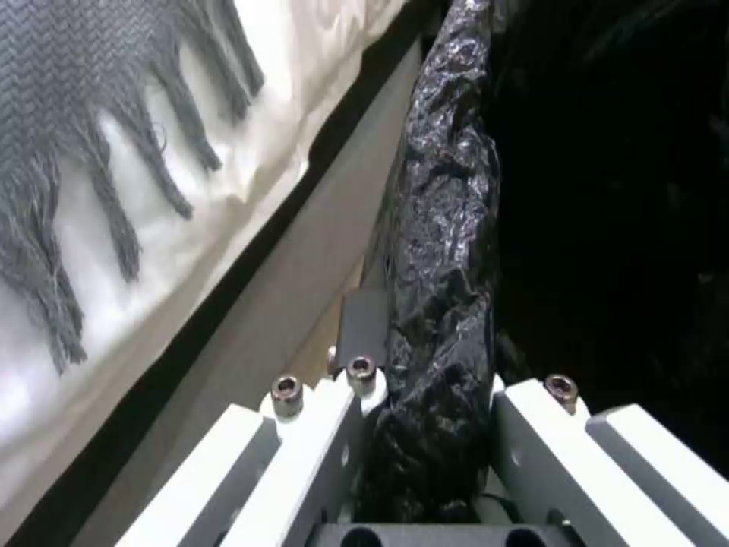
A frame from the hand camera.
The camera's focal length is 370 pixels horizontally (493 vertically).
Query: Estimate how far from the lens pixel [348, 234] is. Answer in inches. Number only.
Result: 31.1
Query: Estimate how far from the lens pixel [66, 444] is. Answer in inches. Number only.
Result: 11.7
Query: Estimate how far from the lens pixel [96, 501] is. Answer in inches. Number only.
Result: 14.6
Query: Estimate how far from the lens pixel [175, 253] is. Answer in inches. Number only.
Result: 13.5
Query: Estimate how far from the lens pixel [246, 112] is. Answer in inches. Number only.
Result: 15.9
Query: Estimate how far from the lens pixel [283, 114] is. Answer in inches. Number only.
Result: 17.7
